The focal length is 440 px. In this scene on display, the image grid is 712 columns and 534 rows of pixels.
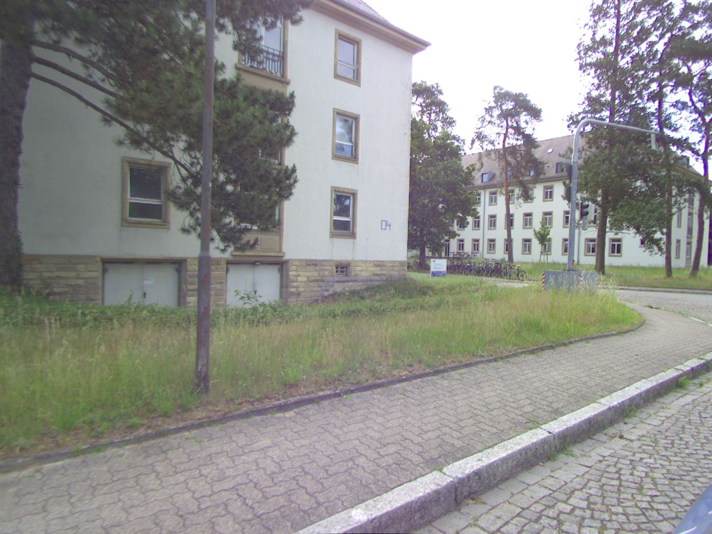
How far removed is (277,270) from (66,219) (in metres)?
7.67

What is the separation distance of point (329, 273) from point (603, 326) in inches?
527

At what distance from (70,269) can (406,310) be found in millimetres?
11288

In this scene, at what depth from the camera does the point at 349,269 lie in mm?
20931

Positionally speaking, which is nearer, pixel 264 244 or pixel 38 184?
pixel 38 184

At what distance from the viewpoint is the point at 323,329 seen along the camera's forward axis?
22.7 ft

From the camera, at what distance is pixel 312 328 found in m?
6.17

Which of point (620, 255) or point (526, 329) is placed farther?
point (620, 255)

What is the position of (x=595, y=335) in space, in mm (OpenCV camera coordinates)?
(4185, 1144, 7564)

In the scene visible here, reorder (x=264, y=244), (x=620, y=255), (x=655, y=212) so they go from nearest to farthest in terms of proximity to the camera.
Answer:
(x=264, y=244)
(x=655, y=212)
(x=620, y=255)

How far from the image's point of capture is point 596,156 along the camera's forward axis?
27705mm

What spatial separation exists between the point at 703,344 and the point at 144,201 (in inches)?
629

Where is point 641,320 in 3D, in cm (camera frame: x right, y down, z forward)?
(634, 113, 957)

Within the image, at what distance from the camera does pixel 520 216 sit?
61.8 meters

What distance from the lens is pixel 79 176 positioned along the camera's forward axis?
1427cm

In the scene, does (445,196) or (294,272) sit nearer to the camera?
(294,272)

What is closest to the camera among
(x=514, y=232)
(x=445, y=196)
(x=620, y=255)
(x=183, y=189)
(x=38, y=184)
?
(x=183, y=189)

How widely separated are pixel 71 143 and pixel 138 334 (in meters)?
11.1

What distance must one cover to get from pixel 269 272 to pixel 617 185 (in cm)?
2135

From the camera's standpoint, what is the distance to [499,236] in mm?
64641

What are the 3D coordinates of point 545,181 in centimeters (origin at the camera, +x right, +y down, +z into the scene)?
(2568, -1111, 5885)

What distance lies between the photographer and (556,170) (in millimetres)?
58378

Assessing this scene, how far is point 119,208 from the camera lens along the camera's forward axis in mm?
14982
